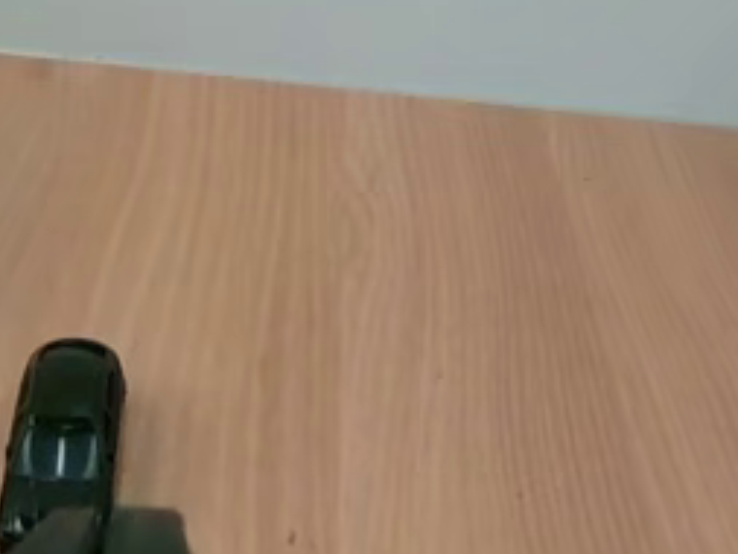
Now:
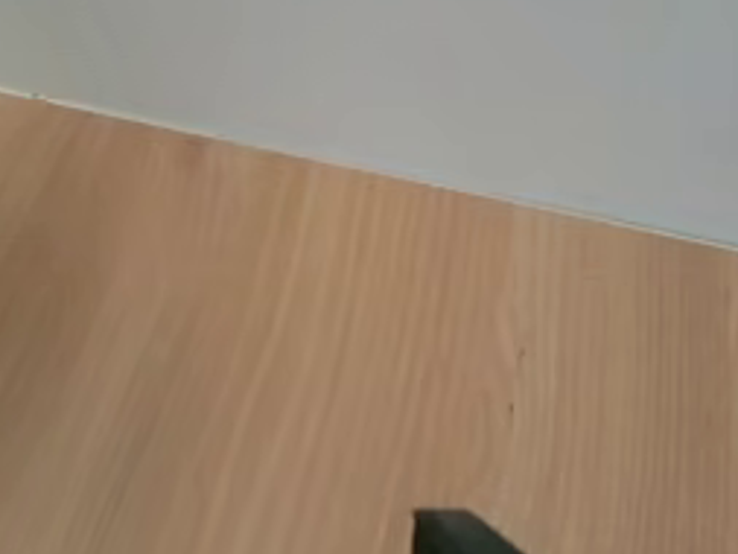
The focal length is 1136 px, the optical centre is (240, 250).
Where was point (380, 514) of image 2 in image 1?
[263, 288]
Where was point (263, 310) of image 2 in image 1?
[124, 164]
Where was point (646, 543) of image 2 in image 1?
[514, 291]
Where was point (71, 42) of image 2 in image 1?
out of view
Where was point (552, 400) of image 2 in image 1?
[407, 206]
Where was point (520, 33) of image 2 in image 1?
out of view
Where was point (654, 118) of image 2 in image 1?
out of view
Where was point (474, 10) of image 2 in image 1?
out of view
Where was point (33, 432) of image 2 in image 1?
out of view
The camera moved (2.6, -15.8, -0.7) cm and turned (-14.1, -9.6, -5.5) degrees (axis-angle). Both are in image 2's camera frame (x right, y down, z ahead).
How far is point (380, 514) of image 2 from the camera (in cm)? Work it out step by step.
In image 1: (263, 288)
Lens distortion: small
Without the rotation = (263, 288) rotated by (14.1, 9.6, 5.5) degrees = (469, 14)
Shift in y = 14 - 514 = -500 px
Pixels from centre = 14 - 250 = -236 px
Depth = (focal length * move down - pixels from centre * move ahead) / shift = (1136 * (-15.8) - (-236) * (-0.7)) / (-500) = (-17948.8 - 165.2) / (-500) = -18114 / (-500) = 36.2 cm
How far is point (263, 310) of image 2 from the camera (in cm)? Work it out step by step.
In image 1: (124, 164)
Lens distortion: small
Without the rotation = (124, 164) rotated by (14.1, 9.6, 5.5) degrees = (338, -130)
Shift in y = -130 - 310 = -440 px
Pixels from centre = -130 - 250 = -380 px
Depth = (focal length * move down - pixels from centre * move ahead) / shift = (1136 * (-15.8) - (-380) * (-0.7)) / (-440) = (-17948.8 - 266) / (-440) = -18214.8 / (-440) = 41.4 cm
